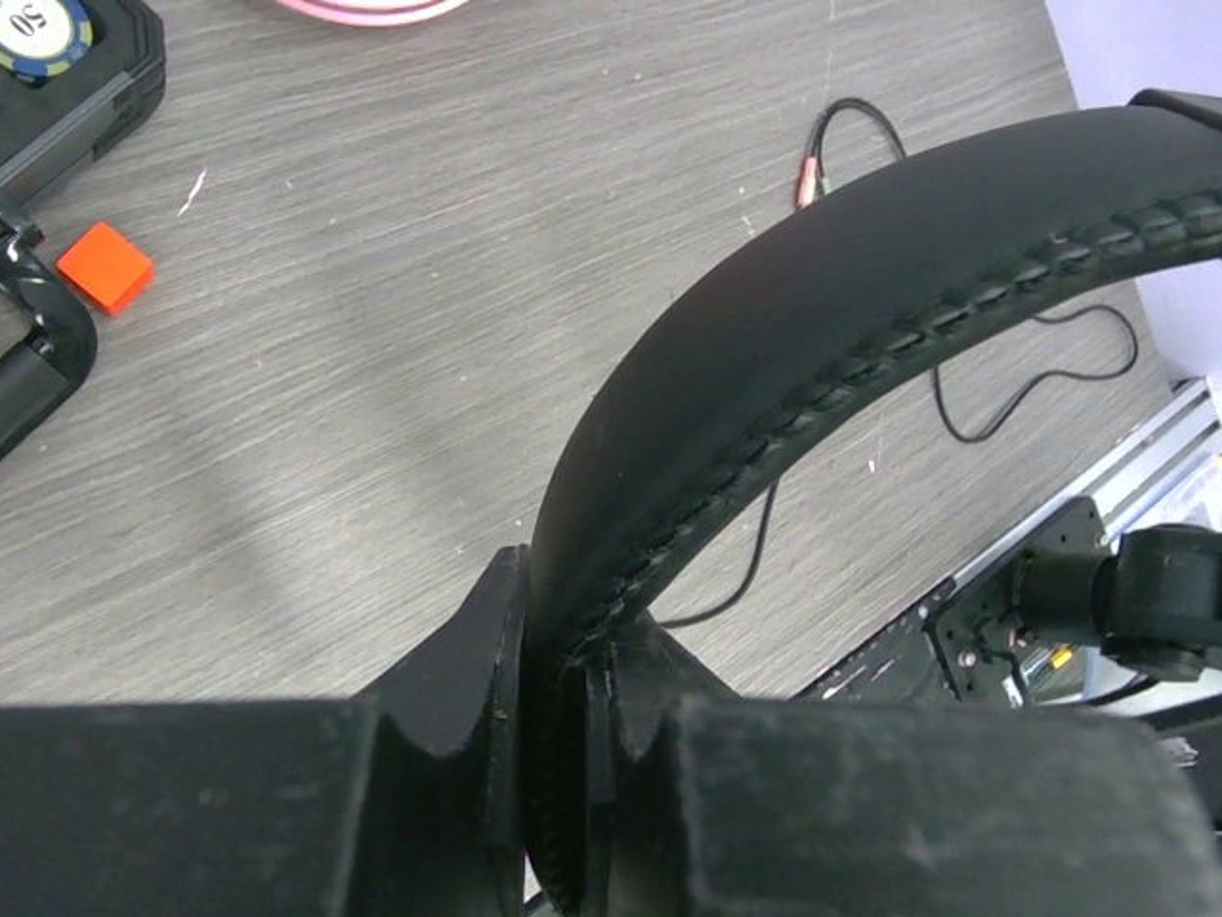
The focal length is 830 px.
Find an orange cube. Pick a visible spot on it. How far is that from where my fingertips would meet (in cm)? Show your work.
Where the fingertips would meet: pixel (553, 562), depth ≈ 14.9 cm
Orange cube: pixel (109, 268), depth ≈ 32.7 cm
Ahead = object depth - fingertip depth = 32.7 - 14.9 = 17.8 cm
Right of the fingertips ≈ -18.0 cm
Down from the fingertips ≈ -9.6 cm
Total distance = √(ahead² + right² + down²) = √(17.8² + (-18.0)² + (-9.6)²) = 27.1 cm
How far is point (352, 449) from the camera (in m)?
0.389
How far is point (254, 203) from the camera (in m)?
0.376
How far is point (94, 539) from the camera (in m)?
0.339
